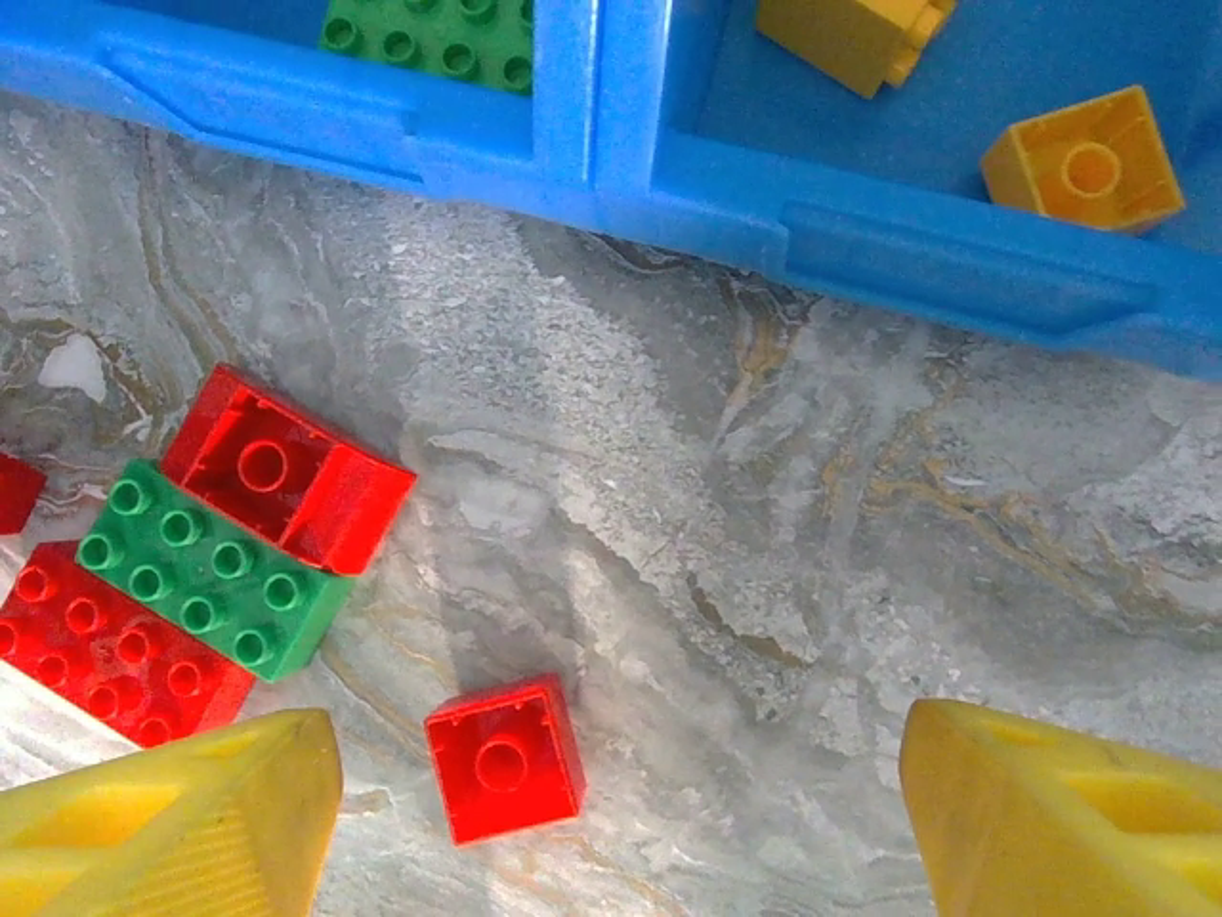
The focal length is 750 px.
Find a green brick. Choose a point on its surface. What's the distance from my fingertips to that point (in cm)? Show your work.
Where the fingertips would meet: at (622, 741), depth ~ 9.3 cm
Green brick: at (260, 606), depth ~ 18.9 cm
Forward = object depth - fingertip depth = 18.9 - 9.3 = 9.6 cm
Right of the fingertips ~ -9.1 cm
Down from the fingertips ~ 0.2 cm
Distance = sqrt(forward**2 + right**2 + down**2) = sqrt(9.6**2 + (-9.1)**2 + 0.2**2) = 13.2 cm
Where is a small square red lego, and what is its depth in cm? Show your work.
Position in the image: (506, 765)
Opposite edges: (488, 689), (524, 828)
Size in the image = sqrt((524 - 488)**2 + (828 - 689)**2) = 144 px
Actual size ~ 3.4 cm
Distance from the camera = focal length * actual size / size in the image = 750 * 3.4 / 144 = 17.7 cm
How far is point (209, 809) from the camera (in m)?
0.067
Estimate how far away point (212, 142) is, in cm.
19.2
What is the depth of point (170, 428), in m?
0.214
